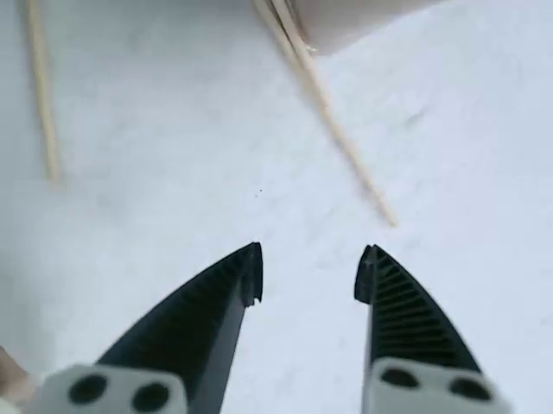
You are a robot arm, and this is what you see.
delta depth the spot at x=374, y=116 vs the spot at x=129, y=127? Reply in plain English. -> Just about 3.3 cm.
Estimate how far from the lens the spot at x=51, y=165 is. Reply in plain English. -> Close to 19.1 cm.
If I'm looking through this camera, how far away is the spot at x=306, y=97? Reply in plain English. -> It's about 21.7 cm away.
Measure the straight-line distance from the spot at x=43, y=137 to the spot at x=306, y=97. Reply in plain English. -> The distance is about 13.4 cm.
